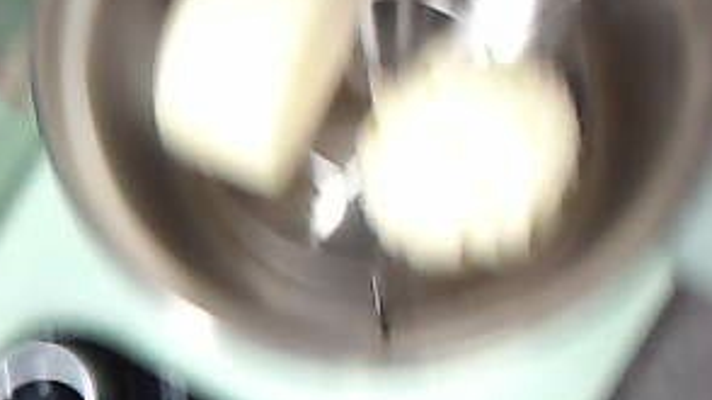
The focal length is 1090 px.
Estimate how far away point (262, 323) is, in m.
0.24
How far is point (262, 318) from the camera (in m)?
0.24
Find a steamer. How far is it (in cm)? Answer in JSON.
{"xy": [388, 272], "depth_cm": 26.3}
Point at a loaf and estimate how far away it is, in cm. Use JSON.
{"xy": [255, 49], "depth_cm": 26.0}
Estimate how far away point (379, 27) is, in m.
0.28
